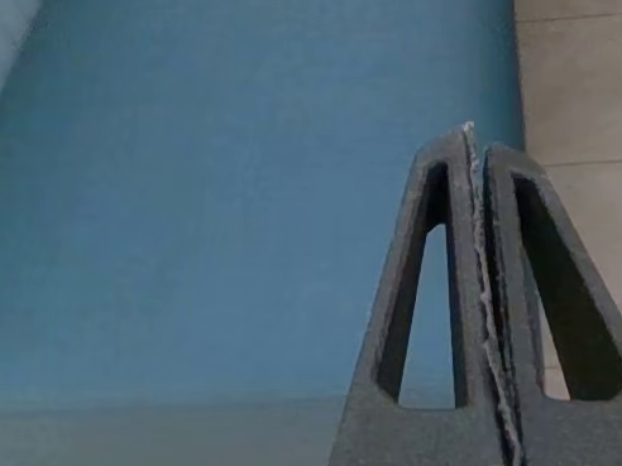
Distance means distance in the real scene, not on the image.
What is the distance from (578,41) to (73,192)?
1011mm

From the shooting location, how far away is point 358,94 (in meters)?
0.779

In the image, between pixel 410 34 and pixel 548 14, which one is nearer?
pixel 410 34

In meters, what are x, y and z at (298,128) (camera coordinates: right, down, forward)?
(-0.009, -0.099, 0.773)

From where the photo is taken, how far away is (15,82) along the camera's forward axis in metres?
0.909

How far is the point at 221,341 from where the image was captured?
2.202 feet

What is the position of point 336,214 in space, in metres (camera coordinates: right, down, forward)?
(0.024, -0.017, 0.708)

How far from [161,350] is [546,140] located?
87.0cm

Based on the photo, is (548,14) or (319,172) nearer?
(319,172)

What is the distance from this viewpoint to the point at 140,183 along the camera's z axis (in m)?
0.782

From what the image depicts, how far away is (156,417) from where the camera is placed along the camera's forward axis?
688 mm

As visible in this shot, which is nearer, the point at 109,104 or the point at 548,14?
the point at 109,104

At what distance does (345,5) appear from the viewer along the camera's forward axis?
0.855m

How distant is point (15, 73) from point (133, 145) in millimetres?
201

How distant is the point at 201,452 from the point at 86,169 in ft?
0.939

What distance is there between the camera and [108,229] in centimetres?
76.3

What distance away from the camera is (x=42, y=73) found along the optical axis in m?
0.907

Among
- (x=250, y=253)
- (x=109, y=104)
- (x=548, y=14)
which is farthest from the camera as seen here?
(x=548, y=14)

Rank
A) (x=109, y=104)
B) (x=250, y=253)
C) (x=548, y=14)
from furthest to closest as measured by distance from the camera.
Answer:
(x=548, y=14)
(x=109, y=104)
(x=250, y=253)

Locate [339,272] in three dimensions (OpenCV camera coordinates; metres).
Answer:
(0.025, 0.031, 0.675)

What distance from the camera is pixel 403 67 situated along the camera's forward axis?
784 mm

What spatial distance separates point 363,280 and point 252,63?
0.290 m

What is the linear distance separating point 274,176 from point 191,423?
0.223m
